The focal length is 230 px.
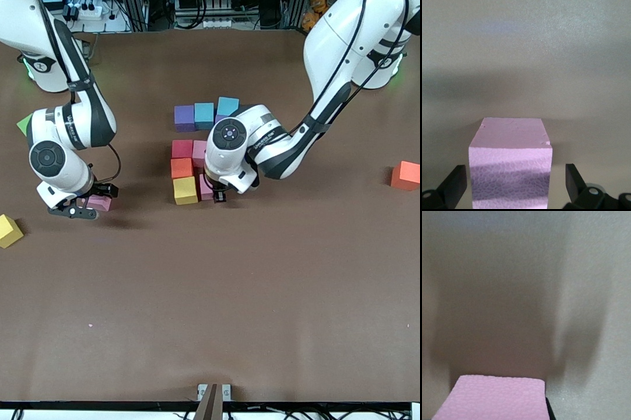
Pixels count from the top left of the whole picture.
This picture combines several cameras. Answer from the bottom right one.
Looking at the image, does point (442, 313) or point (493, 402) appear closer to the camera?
point (493, 402)

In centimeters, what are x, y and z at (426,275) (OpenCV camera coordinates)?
(-6.4, -2.6, 14.7)

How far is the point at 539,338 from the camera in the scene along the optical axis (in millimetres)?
151

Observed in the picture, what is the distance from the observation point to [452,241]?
14.3cm

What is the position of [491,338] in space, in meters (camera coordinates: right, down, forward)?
(-0.023, 0.015, 0.152)

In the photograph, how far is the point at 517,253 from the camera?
143 mm

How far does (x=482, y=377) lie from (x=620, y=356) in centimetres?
9.1

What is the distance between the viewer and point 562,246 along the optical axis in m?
0.141

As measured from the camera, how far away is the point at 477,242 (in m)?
0.143

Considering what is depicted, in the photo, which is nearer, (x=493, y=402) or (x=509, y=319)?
(x=493, y=402)

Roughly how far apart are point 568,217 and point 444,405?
125 mm

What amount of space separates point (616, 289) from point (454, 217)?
0.350ft

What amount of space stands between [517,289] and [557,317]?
31 millimetres

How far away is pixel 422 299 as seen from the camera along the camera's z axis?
15.0 cm

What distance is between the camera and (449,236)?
143 mm

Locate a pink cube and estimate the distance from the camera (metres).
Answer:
(490, 413), 0.113 metres

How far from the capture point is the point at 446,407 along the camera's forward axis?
0.115 metres
